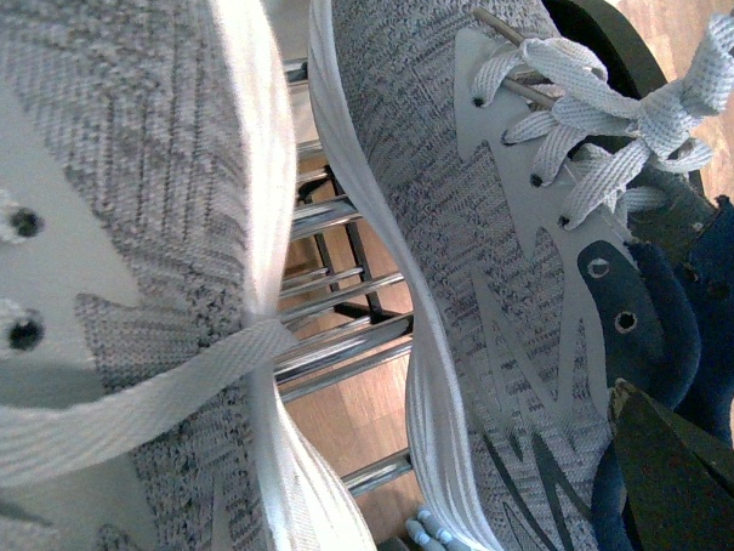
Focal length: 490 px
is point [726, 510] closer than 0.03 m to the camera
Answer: no
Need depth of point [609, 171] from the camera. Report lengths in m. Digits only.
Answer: 0.11
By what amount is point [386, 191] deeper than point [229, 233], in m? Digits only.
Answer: 0.07
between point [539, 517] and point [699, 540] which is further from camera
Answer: point [539, 517]
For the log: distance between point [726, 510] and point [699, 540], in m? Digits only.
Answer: 0.01
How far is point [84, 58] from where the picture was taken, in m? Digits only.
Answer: 0.07
